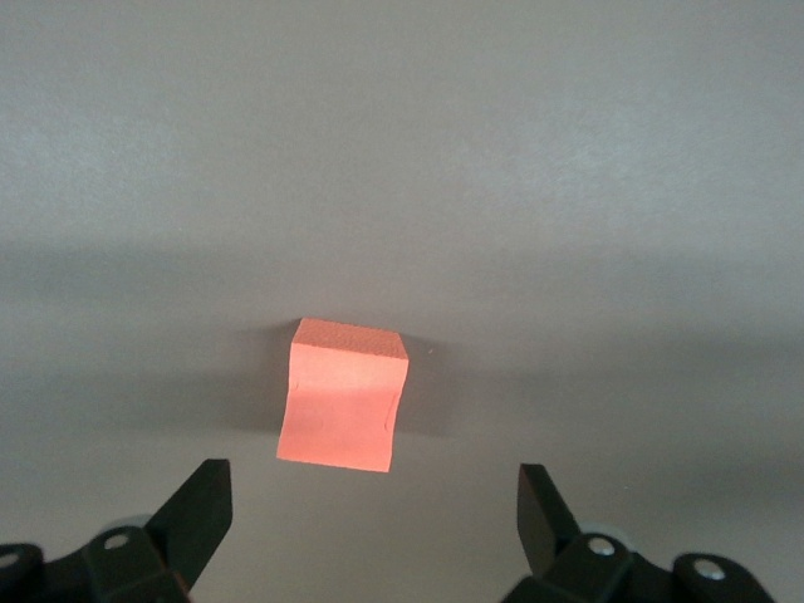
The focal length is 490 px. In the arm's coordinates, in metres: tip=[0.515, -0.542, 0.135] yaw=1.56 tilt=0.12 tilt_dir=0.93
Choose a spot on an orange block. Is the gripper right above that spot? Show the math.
Orange block: pixel (342, 396)
Going straight down, the gripper lands at: (370, 408)
Offset right in the image ≈ -0.013 m
Offset up in the image ≈ 0.007 m
Image right, in the arm's axes = (cos(yaw), sin(yaw)) = (cos(1.56), sin(1.56)) = (0.011, 1.000)
Image up, in the arm's axes = (-sin(yaw), cos(yaw)) = (-1.000, 0.011)
Move = offset right × image right + offset up × image up = -0.013 × (0.011, 1.000) + 0.007 × (-1.000, 0.011) = (-0.007, -0.013) m
Goal = tip + move = (0.515, -0.542) + (-0.007, -0.013) = (0.508, -0.555) m
Distance to move = √((-0.007)² + (-0.013)²) = 0.015 m
Lined up (within 0.02 m)? 0.015 < 0.02, so yes
